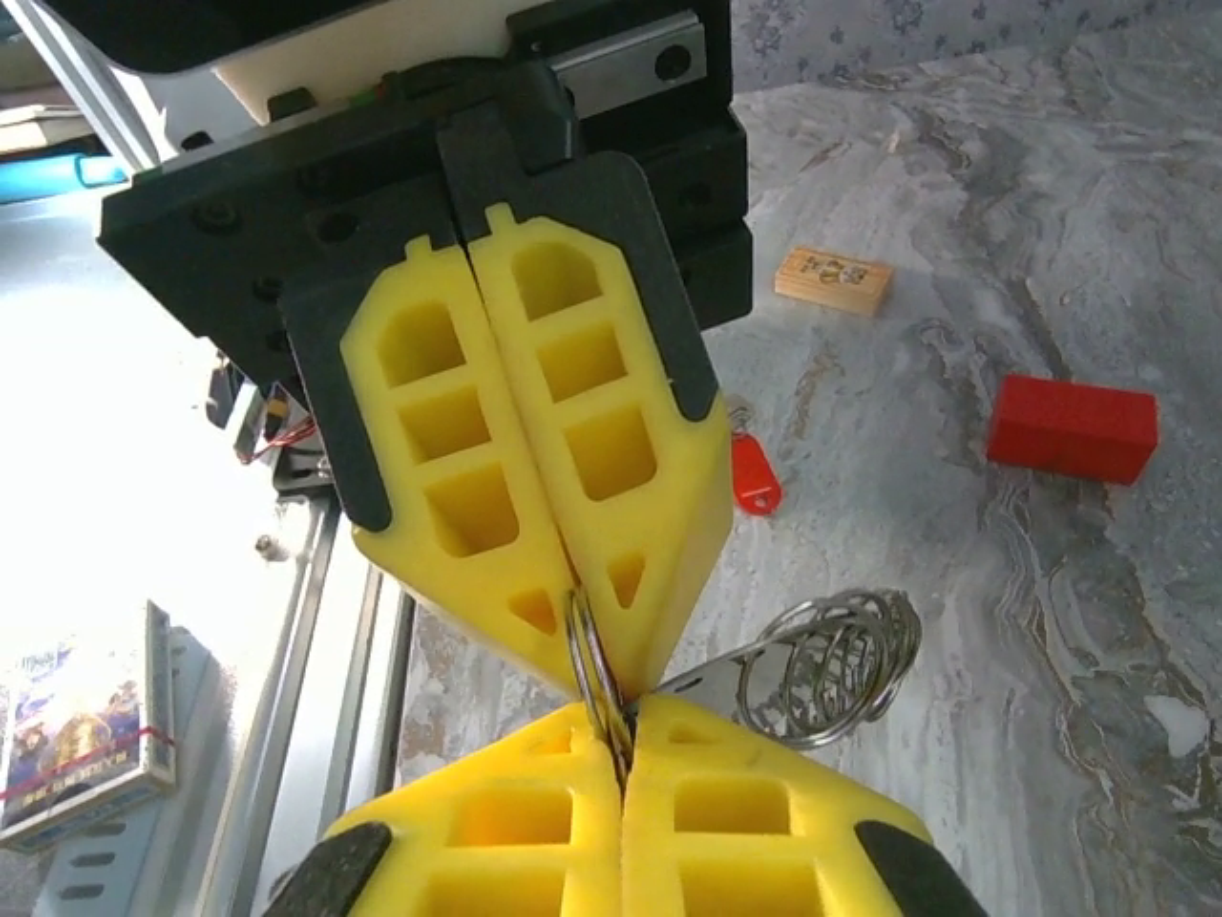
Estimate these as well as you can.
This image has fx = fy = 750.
> To push the red block at (x=1066, y=428) aside, should the gripper travel along the left or right part of the frame?
Right.
> Panning a tight window horizontally from the red block at (x=1066, y=428) toward the red key at (x=757, y=488): is that a pan to the left or right?
Left.
